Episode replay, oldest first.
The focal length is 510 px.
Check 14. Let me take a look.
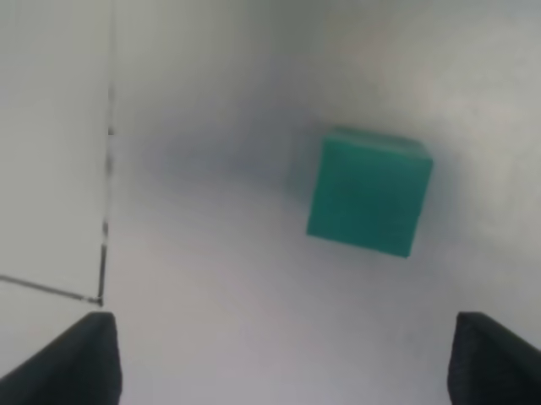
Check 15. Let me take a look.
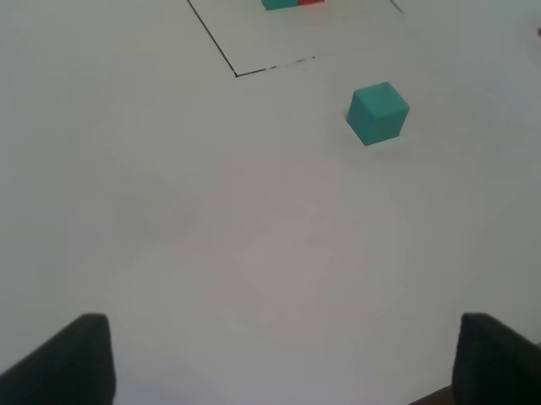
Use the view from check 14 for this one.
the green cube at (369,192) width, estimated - 1.6 inches.
